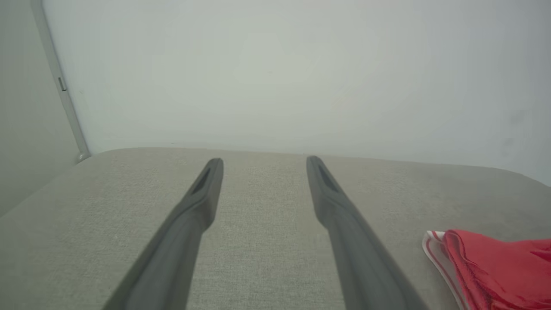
What depth does the camera see point (270, 128) at? (in cm) Leave out the unit. -> 64.6
Please tell me the depth of point (71, 151) as seen from the camera. (in cm) Leave out the unit. -> 60.9
Point (79, 203) — depth? (in cm) Leave out the unit. -> 30.0
How far off is point (55, 85) from whoever took this picture? (in cm) Leave out the unit. -> 54.1
Depth order question: does point (125, 84) come after point (242, 229) going away from the camera? -> Yes.
the camera and point (152, 82) more than 110 cm apart? -> No.
